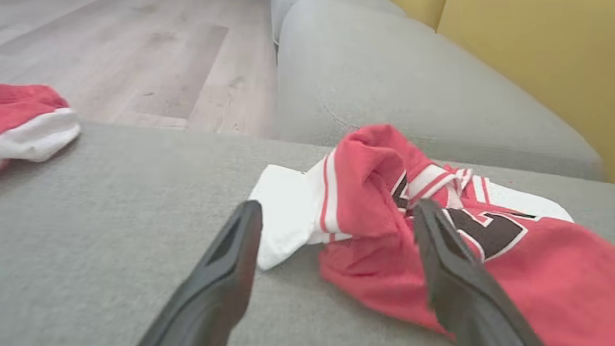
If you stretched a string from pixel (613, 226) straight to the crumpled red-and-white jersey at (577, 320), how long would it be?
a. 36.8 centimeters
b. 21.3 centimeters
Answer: b
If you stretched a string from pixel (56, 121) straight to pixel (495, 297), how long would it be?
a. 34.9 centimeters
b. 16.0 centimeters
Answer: a
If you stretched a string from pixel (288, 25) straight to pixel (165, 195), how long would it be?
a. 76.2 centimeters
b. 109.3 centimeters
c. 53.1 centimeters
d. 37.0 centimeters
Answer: b
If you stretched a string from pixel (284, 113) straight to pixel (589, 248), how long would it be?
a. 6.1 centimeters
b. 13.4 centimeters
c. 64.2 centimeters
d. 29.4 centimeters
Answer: c
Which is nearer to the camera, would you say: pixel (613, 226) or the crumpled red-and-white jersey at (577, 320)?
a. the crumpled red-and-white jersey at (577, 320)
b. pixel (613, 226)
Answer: a
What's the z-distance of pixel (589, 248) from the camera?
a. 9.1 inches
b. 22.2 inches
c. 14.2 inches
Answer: a
